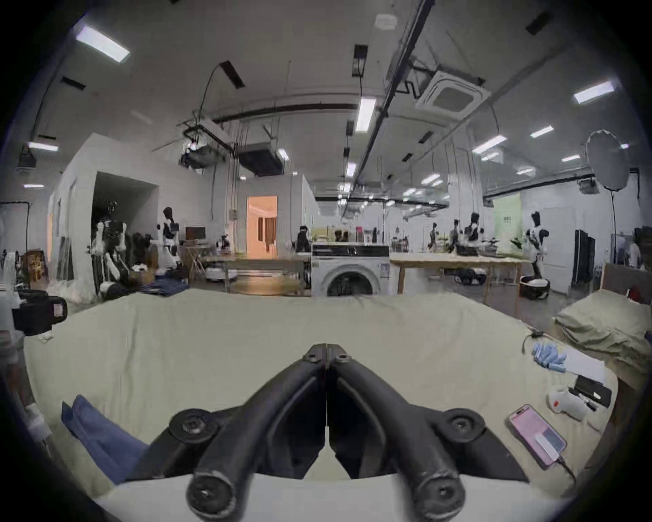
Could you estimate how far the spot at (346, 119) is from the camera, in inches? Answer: ~223.2 inches
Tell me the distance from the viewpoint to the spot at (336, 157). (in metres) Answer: ~8.152 metres
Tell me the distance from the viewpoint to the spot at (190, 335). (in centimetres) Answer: ~50.1 centimetres
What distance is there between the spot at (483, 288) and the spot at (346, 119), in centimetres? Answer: ~665.1 centimetres
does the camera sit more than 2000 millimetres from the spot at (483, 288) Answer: yes
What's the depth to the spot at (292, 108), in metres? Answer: ~3.157 metres
